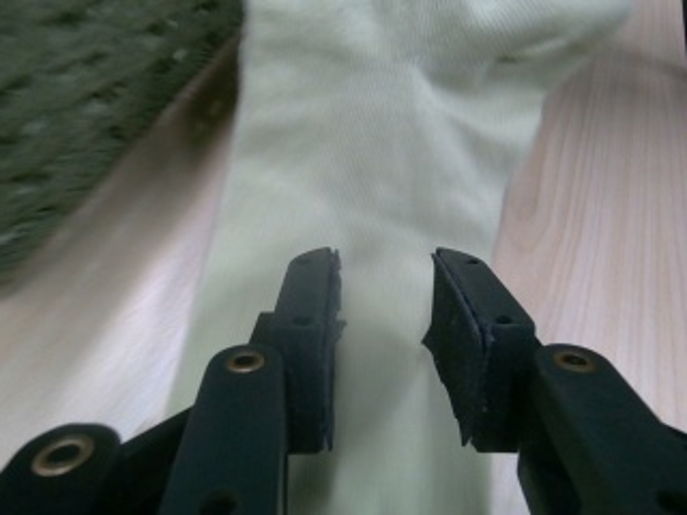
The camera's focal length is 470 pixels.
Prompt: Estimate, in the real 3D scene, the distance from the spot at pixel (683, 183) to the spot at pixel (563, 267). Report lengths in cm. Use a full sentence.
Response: The segment joining the spot at pixel (683, 183) and the spot at pixel (563, 267) has a length of 8 centimetres.

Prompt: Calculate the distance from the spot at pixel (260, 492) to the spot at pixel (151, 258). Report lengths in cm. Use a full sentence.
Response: The real-world distance between the spot at pixel (260, 492) and the spot at pixel (151, 258) is approximately 10 centimetres.

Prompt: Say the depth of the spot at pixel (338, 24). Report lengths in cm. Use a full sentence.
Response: In camera coordinates, the spot at pixel (338, 24) has a depth of 16 centimetres.

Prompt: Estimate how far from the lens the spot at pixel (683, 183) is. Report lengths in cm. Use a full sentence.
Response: The spot at pixel (683, 183) has a depth from the camera of 19 centimetres.

